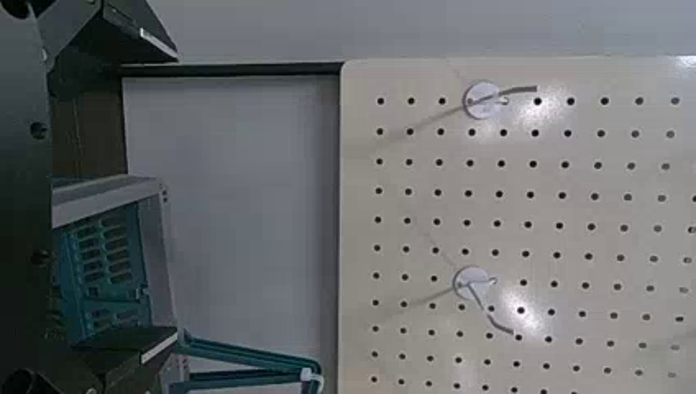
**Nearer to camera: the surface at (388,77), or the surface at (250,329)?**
the surface at (388,77)

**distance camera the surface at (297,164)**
approximately 38.9cm

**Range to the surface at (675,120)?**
approximately 31.6cm

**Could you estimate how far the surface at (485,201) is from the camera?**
approximately 34.3cm

